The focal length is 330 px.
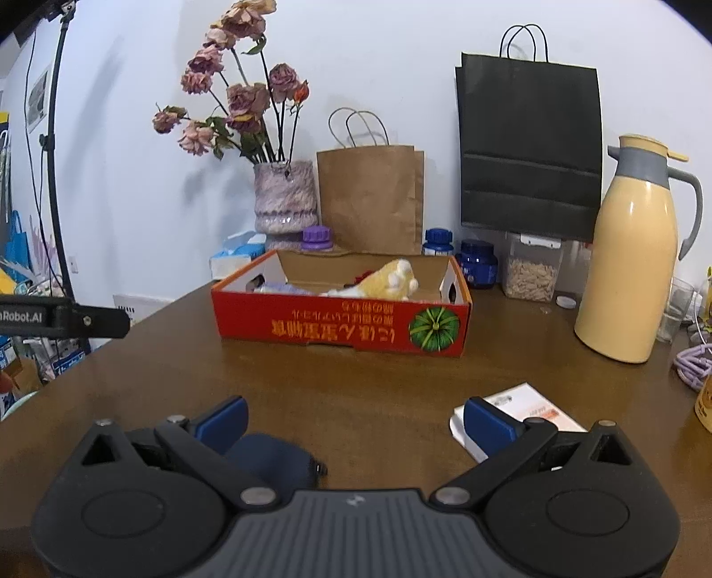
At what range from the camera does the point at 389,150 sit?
21.57 inches

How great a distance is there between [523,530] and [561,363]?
39.2 cm

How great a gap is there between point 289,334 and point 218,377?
105 mm

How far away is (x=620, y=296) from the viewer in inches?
13.03

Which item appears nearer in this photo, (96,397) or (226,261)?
(96,397)

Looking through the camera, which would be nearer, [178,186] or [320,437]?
[320,437]

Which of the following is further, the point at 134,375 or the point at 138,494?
the point at 134,375

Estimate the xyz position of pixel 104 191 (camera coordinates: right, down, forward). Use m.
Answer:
(-0.932, -0.480, 0.886)

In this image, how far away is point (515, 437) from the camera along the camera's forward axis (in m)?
0.086

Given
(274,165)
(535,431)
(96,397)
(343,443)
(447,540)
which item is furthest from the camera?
(274,165)

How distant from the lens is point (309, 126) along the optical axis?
631 mm

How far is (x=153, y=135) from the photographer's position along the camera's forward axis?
0.742 m

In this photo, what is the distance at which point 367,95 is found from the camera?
0.569 meters

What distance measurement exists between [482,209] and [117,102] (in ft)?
3.941

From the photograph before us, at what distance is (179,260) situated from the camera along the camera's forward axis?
2.949ft

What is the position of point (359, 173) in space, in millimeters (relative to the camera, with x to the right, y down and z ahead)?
(4, -279, 583)

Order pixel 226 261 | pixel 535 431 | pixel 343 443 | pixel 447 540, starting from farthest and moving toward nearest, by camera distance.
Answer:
1. pixel 226 261
2. pixel 343 443
3. pixel 535 431
4. pixel 447 540

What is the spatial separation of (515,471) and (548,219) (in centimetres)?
53.4

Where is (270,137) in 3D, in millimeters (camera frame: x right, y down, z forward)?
(-183, -391, 608)

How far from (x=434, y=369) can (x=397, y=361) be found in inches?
1.75

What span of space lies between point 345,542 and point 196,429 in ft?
0.216

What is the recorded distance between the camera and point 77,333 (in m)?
0.137

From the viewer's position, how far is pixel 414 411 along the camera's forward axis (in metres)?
0.298
